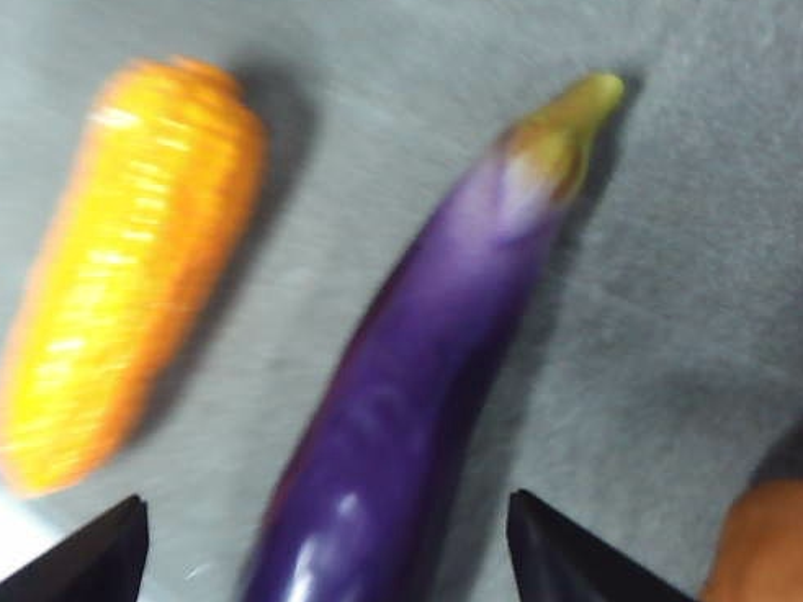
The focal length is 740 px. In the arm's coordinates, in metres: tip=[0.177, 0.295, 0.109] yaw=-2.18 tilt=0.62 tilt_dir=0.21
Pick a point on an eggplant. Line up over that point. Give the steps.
Eggplant: at (396, 442)
Going straight down, the gripper lands at: (436, 475)
Gap right in the picture ≈ -0.008 m
Gap up in the picture ≈ 0.008 m
Picture right, in the arm's axes = (cos(yaw), sin(yaw)) = (cos(-2.18), sin(-2.18)) = (-0.572, -0.820)
Picture up, in the arm's axes = (-sin(yaw), cos(yaw)) = (0.820, -0.572)
Move = gap right * picture right + gap up * picture up = -0.008 * (-0.572, -0.820) + 0.008 * (0.820, -0.572) = (0.011, 0.002) m
Goal = tip + move = (0.177, 0.295) + (0.011, 0.002) = (0.188, 0.297) m
Length of the move = sqrt(0.011^2 + 0.002^2) = 0.011 m
Already lined up (within 0.02 m)? 0.011 < 0.02, so yes
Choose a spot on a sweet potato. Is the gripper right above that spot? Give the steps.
Sweet potato: at (780, 571)
Going straight down, the gripper lands at: (436, 475)
Gap right in the picture ≈ 0.067 m
Gap up in the picture ≈ -0.011 m
Picture right, in the arm's axes = (cos(yaw), sin(yaw)) = (cos(-2.18), sin(-2.18)) = (-0.572, -0.820)
Picture up, in the arm's axes = (-sin(yaw), cos(yaw)) = (0.820, -0.572)
Move = gap right * picture right + gap up * picture up = 0.067 * (-0.572, -0.820) + (-0.011) * (0.820, -0.572) = (-0.047, -0.049) m
Goal = tip + move = (0.177, 0.295) + (-0.047, -0.049) = (0.130, 0.246) m
Length of the move = sqrt((-0.047)^2 + (-0.049)^2) = 0.068 m
Lined up (within 0.02 m)? 0.068 >= 0.02, so no
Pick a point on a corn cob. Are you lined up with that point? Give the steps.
Corn cob: at (126, 277)
Going straight down, the gripper lands at: (436, 475)
Gap right in the picture ≈ -0.087 m
Gap up in the picture ≈ 0.049 m
Picture right, in the arm's axes = (cos(yaw), sin(yaw)) = (cos(-2.18), sin(-2.18)) = (-0.572, -0.820)
Picture up, in the arm's axes = (-sin(yaw), cos(yaw)) = (0.820, -0.572)
Move = gap right * picture right + gap up * picture up = -0.087 * (-0.572, -0.820) + 0.049 * (0.820, -0.572) = (0.090, 0.043) m
Goal = tip + move = (0.177, 0.295) + (0.090, 0.043) = (0.267, 0.338) m
Length of the move = sqrt(0.090^2 + 0.043^2) = 0.100 m
Lined up (within 0.02 m)? 0.100 >= 0.02, so no
